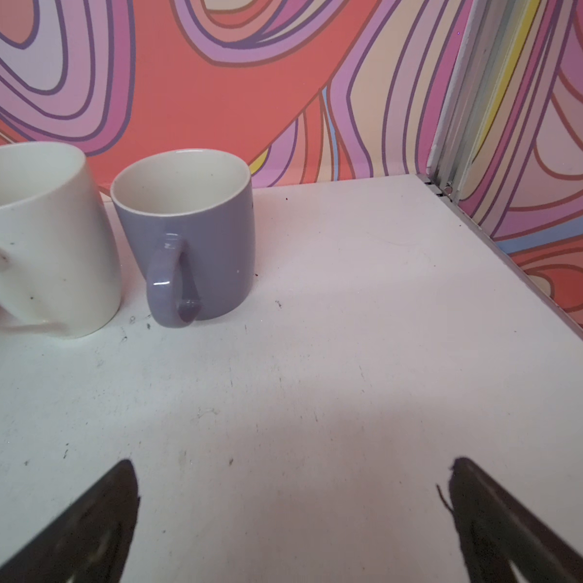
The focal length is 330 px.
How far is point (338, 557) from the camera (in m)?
0.143
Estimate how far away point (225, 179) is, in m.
0.240
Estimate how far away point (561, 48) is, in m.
0.285
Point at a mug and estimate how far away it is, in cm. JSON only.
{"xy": [182, 195], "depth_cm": 25.0}
